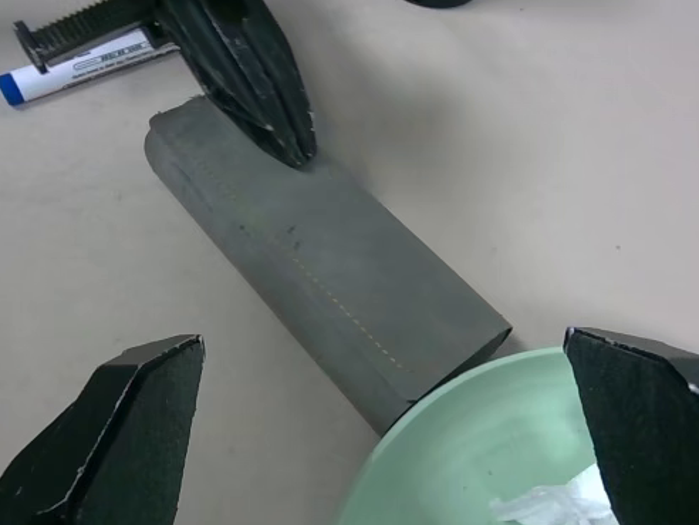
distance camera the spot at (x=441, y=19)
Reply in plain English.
I'd say 26.3 centimeters.
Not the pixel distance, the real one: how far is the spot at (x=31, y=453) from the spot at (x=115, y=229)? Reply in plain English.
Somewhere around 14.1 centimeters.
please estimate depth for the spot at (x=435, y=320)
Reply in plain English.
15.0 centimeters.
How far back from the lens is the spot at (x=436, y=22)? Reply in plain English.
Close to 26.2 centimeters.
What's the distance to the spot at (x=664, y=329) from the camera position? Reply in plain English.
I'd say 18.7 centimeters.
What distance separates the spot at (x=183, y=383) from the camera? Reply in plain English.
8.6 centimeters from the camera.
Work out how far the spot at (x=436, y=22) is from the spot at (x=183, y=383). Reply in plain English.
22.7 centimeters or so.
